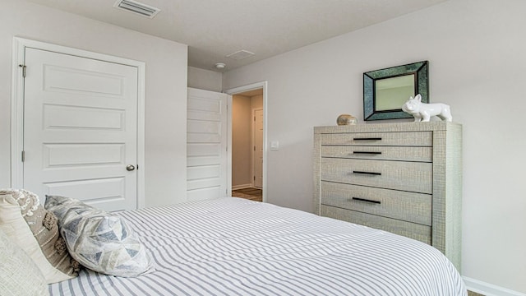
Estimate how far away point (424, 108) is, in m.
2.174
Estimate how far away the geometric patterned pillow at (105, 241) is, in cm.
93.9
